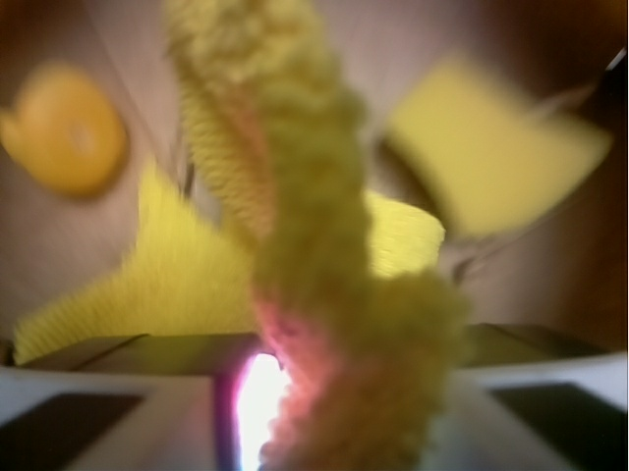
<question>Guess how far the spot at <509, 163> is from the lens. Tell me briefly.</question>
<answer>9.4 centimeters from the camera.</answer>
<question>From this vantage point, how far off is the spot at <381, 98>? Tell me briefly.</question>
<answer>About 11.6 centimeters from the camera.</answer>
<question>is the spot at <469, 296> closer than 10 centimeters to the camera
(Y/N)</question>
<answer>N</answer>
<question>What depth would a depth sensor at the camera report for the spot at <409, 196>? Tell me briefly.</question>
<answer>About 11.8 centimeters from the camera.</answer>
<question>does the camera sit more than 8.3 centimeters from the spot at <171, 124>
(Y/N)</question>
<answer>Y</answer>
